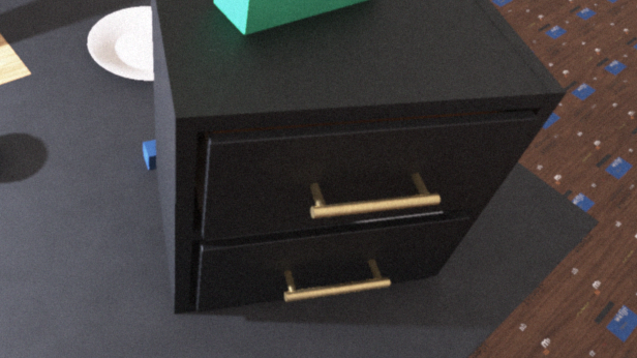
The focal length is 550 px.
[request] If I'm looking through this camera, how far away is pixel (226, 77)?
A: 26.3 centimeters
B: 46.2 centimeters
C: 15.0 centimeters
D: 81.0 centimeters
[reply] B
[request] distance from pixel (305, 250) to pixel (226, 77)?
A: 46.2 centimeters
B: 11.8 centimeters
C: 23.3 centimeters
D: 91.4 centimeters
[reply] C
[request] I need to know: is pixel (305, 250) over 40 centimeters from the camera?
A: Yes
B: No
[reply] A
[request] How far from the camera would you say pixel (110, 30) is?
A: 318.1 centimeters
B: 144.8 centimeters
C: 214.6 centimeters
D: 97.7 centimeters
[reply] D
